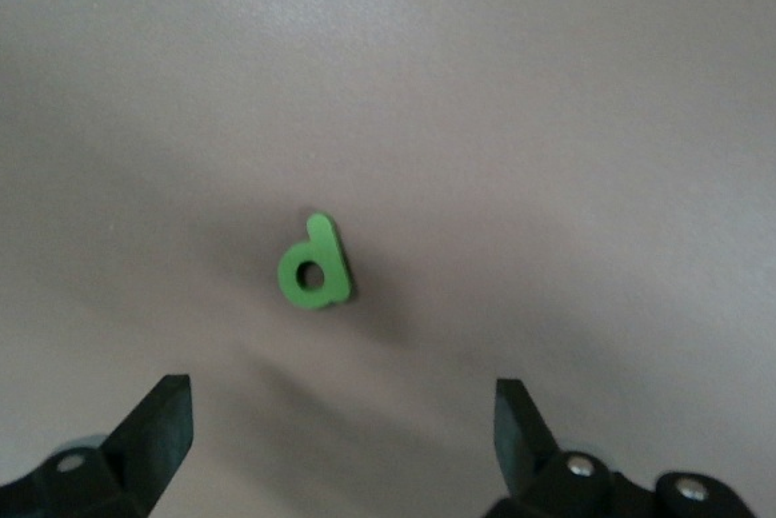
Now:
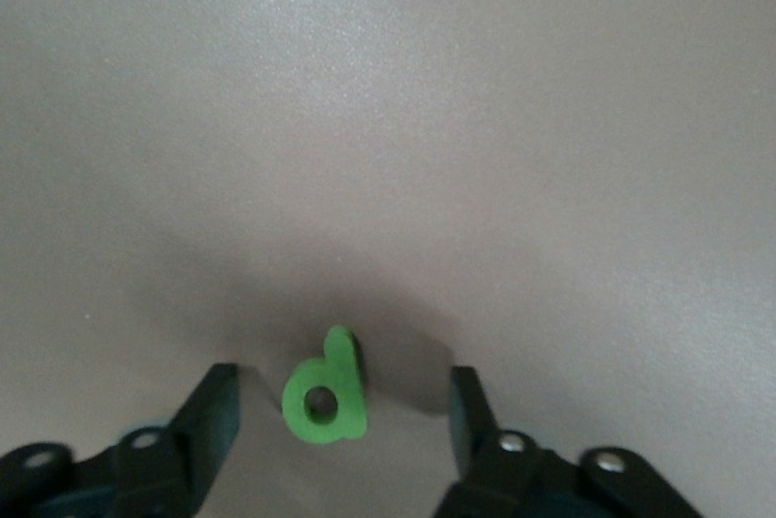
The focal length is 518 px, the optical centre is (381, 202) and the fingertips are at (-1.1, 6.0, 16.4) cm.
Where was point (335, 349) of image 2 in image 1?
[317, 230]
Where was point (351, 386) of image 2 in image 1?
[333, 258]
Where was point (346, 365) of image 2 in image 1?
[327, 241]
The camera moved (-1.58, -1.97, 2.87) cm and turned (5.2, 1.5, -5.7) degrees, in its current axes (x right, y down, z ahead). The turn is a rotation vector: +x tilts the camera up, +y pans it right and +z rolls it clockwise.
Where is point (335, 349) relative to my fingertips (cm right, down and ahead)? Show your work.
Same point in image 1: (317, 230)
Lens distortion: small
Corrected for the turn = (317, 230) rotated by (-5.2, -1.5, 5.7) degrees = (298, 270)
Parallax in y = 270 - 349 = -79 px
Pixels from centre = 270 - 202 = 68 px
Depth = (focal length * move down - pixels from centre * move ahead) / parallax = (518 * (-1.97) - 68 * 2.87) / (-79) = (-1020.46 - 195.16) / (-79) = -1215.62 / (-79) = 15.4 cm
Right of the camera = (x - centre x) * depth / focal length = (335 - 381) * 15.4 / 518 = -1.4 cm
Down from the camera = (y - centre y) * depth / focal length = (349 - 202) * 15.4 / 518 = 4.4 cm
Offset = (right, down, depth) - fingertips = (-1.4, 4.4, 15.4) - (-1.1, 6.0, 16.4) = (-0.3, -1.6, -1.0) cm
Is that point where the fingertips would close? maybe
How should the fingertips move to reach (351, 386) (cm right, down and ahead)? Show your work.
Same point in image 1: (333, 258)
Lens distortion: small
Corrected for the turn = (333, 258) rotated by (-5.2, -1.5, 5.7) degrees = (311, 300)
Parallax in y = 300 - 386 = -86 px
Pixels from centre = 300 - 202 = 98 px
Depth = (focal length * move down - pixels from centre * move ahead) / parallax = (518 * (-1.97) - 98 * 2.87) / (-86) = (-1020.46 - 281.26) / (-86) = -1301.72 / (-86) = 15.1 cm
Right of the camera = (x - centre x) * depth / focal length = (351 - 381) * 15.1 / 518 = -0.9 cm
Down from the camera = (y - centre y) * depth / focal length = (386 - 202) * 15.1 / 518 = 5.4 cm
Offset = (right, down, depth) - fingertips = (-0.9, 5.4, 15.1) - (-1.1, 6.0, 16.4) = (0.2, -0.6, -1.3) cm
Is that point where the fingertips would close? yes
